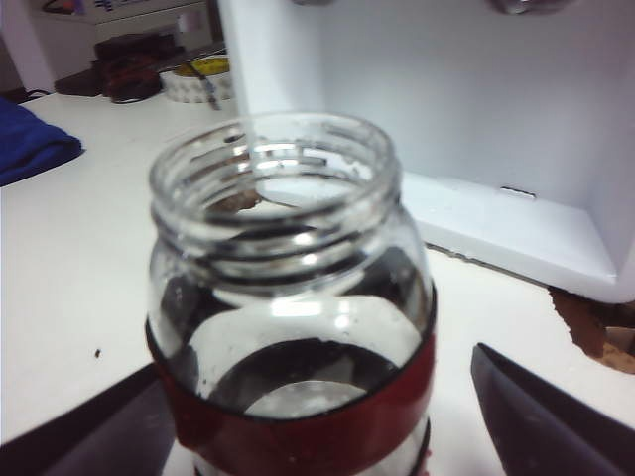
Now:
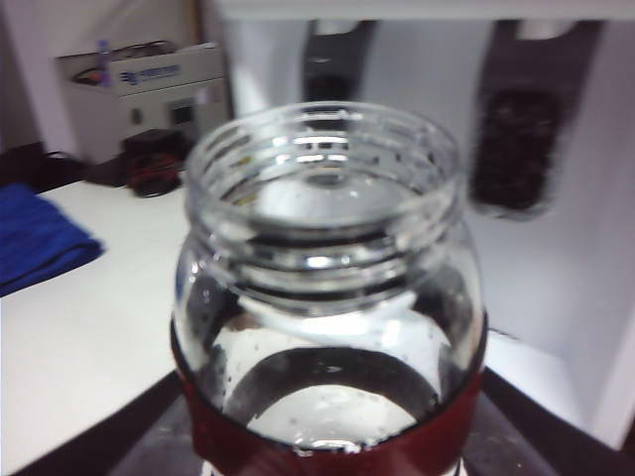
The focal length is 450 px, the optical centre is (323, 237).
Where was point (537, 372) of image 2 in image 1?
[556, 224]
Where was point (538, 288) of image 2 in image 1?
[560, 127]
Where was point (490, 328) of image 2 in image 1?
[504, 188]
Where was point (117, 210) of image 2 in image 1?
[95, 116]
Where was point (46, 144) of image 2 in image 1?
[24, 85]
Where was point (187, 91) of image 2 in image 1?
[166, 17]
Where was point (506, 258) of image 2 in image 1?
[525, 96]
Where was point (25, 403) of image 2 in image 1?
[5, 287]
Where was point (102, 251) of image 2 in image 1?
[82, 150]
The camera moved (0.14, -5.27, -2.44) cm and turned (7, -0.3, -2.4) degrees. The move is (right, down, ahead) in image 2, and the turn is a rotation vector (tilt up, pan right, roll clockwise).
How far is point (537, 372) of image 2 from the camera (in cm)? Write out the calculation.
Same point in image 1: (556, 224)
Lens distortion: small
Corrected for the turn = (556, 224) rotated by (-7, 0.3, 2.4) degrees = (559, 289)
Parallax in y = 289 − 372 = -83 px
Pixels from centre = 289 − 237 = 52 px
Depth = (focal length × move down − pixels from centre × move ahead) ÷ parallax = (450 × (-5.27) − 52 × (-2.44)) ÷ (-83) = (-2371.5 − (-126.88)) ÷ (-83) = -2244.62 ÷ (-83) = 27.0 cm
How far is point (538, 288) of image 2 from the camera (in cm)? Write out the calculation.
Same point in image 1: (560, 127)
Lens distortion: small
Corrected for the turn = (560, 127) rotated by (-7, 0.3, 2.4) degrees = (561, 193)
Parallax in y = 193 − 288 = -95 px
Pixels from centre = 193 − 237 = -44 px
Depth = (focal length × move down − pixels from centre × move ahead) ÷ parallax = (450 × (-5.27) − (-44) × (-2.44)) ÷ (-95) = (-2371.5 − 107.36) ÷ (-95) = -2478.86 ÷ (-95) = 26.1 cm
